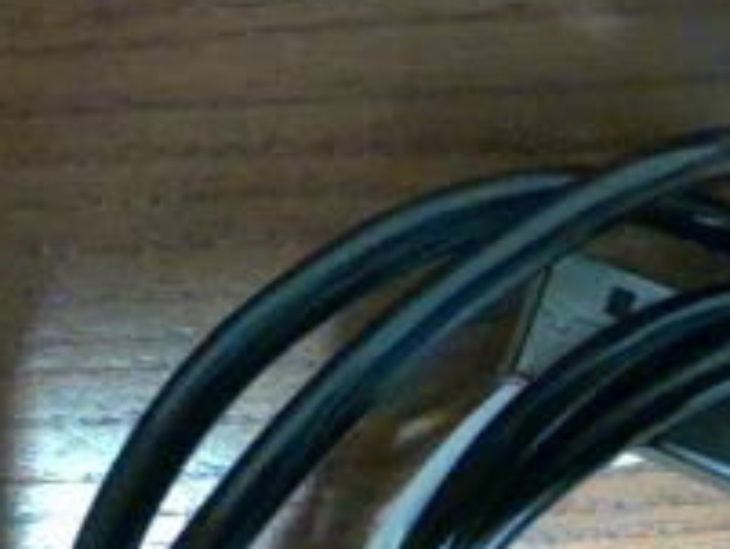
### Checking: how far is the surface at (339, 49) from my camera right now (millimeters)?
102 millimeters.

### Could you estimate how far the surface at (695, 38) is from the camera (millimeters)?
114 millimeters.

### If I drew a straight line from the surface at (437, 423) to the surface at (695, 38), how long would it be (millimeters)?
41 millimeters.

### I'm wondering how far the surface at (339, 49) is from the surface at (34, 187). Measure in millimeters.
28 millimeters.

